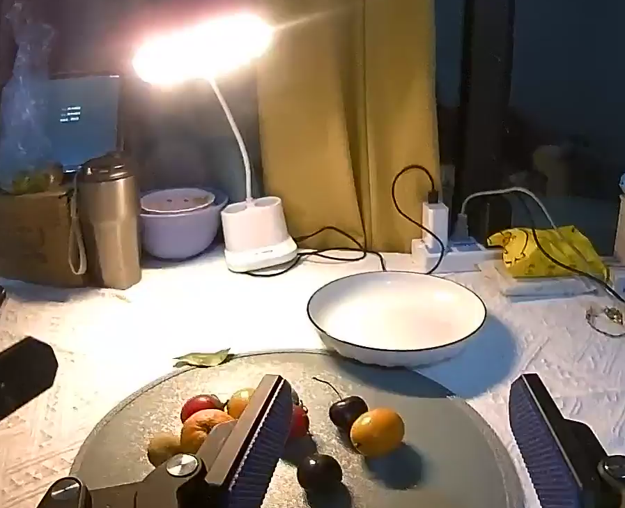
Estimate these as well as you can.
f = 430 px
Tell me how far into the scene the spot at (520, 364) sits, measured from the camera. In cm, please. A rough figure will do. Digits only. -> 36
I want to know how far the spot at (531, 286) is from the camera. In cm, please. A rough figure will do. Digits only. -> 47
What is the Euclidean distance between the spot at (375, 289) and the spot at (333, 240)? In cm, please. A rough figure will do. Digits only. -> 19
